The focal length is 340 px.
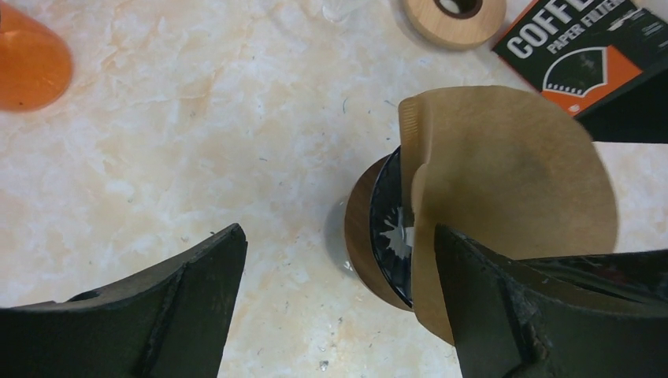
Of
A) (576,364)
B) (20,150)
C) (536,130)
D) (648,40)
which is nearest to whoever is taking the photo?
(576,364)

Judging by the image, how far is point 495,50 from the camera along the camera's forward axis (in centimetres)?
39.7

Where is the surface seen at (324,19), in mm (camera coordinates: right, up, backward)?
(-17, 189, -378)

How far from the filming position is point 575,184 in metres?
0.143

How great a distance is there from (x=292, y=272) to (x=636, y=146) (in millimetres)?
436

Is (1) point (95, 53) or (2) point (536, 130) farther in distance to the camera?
(1) point (95, 53)

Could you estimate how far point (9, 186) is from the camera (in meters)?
0.304

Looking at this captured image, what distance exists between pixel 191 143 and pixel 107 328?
0.989 feet

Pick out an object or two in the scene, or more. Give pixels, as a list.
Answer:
- brown wooden collar (364,236)

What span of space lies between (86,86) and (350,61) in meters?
0.266

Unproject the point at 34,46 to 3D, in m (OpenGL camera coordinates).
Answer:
(-0.262, 0.122, -0.289)

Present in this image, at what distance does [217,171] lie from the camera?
0.334m

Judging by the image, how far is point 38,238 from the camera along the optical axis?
0.301 metres

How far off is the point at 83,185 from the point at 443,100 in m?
0.333

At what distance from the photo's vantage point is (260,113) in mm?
349

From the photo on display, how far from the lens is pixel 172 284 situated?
0.275 feet

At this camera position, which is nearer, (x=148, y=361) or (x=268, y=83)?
(x=148, y=361)

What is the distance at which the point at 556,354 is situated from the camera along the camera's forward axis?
65 millimetres
